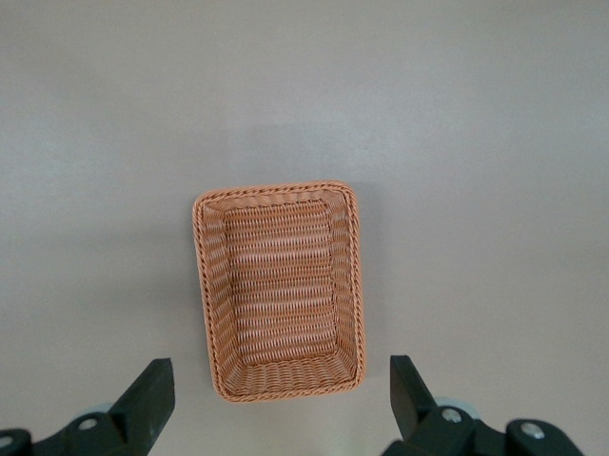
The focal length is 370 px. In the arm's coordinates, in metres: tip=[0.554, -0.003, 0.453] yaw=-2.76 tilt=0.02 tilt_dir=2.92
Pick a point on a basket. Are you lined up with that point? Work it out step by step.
Basket: pixel (278, 246)
Going straight down, the gripper lands at: (292, 231)
Offset right in the picture ~ -0.024 m
Offset up in the picture ~ -0.024 m
Picture right, in the arm's axes = (cos(yaw), sin(yaw)) = (cos(-2.76), sin(-2.76)) = (-0.928, -0.372)
Picture up, in the arm's axes = (-sin(yaw), cos(yaw)) = (0.372, -0.928)
Move = offset right * picture right + offset up * picture up = -0.024 * (-0.928, -0.372) + (-0.024) * (0.372, -0.928) = (0.013, 0.031) m
Goal = tip + move = (0.554, -0.003) + (0.013, 0.031) = (0.567, 0.028) m
Length of the move = sqrt(0.013**2 + 0.031**2) = 0.034 m
Lined up (within 0.02 m)? 0.034 >= 0.02, so no
